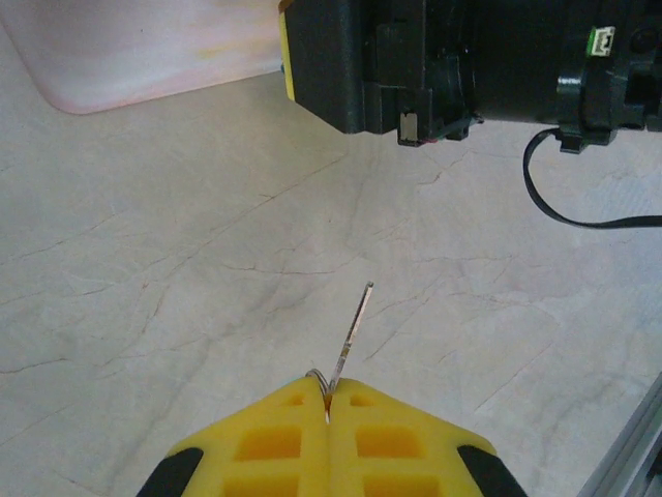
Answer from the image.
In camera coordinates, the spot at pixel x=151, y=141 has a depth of 18.7 centimetres.
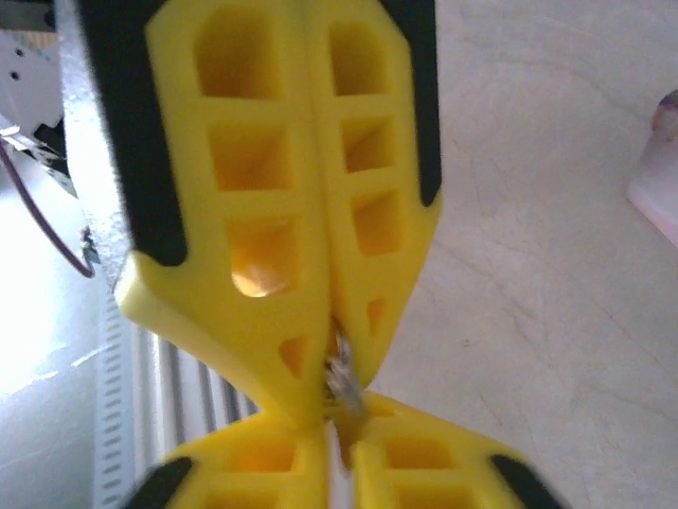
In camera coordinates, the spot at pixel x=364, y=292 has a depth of 6.4 centimetres.
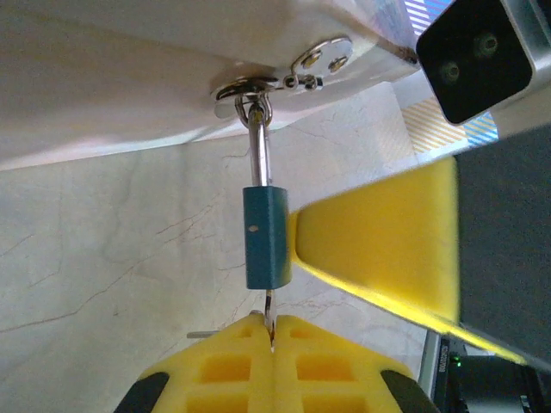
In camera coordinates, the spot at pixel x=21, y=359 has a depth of 8.0 centimetres.
